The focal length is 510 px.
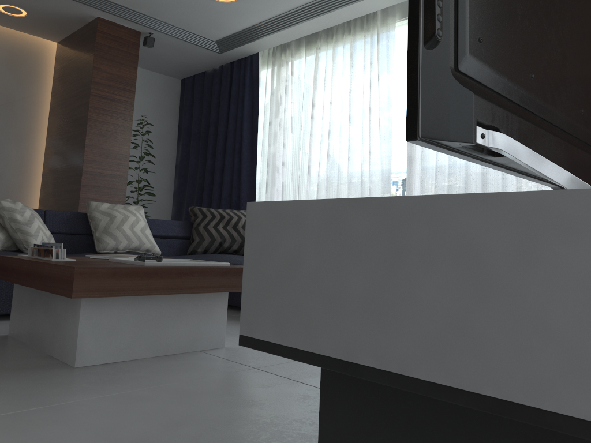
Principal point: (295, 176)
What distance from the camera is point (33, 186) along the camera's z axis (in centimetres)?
553

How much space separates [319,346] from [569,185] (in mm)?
431

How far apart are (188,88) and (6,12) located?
2.25 m

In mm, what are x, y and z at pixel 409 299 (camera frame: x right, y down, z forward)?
(120, 129, 535)

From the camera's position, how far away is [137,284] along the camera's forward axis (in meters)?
1.79

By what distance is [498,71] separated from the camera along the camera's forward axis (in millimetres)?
787

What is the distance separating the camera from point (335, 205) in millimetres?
622

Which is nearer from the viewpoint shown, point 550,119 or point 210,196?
point 550,119

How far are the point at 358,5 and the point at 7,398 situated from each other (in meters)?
3.98

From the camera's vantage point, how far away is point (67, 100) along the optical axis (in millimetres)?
5235

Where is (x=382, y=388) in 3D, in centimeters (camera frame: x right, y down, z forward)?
(13, 31, 75)

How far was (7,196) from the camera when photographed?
210 inches

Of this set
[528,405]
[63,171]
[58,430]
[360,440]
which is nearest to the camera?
[528,405]

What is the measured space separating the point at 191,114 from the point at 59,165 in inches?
74.8

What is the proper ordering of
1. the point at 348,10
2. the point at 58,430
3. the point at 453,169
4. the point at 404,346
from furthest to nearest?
the point at 348,10, the point at 453,169, the point at 58,430, the point at 404,346

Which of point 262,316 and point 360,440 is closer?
point 262,316

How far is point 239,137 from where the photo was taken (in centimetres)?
581

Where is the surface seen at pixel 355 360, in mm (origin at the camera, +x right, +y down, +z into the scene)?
(68, 207, 572)

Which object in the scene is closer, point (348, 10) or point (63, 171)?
point (348, 10)

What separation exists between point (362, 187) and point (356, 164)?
0.24 metres

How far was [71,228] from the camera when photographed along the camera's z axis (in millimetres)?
3685

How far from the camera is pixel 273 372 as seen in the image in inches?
70.0

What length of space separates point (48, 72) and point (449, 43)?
5916mm
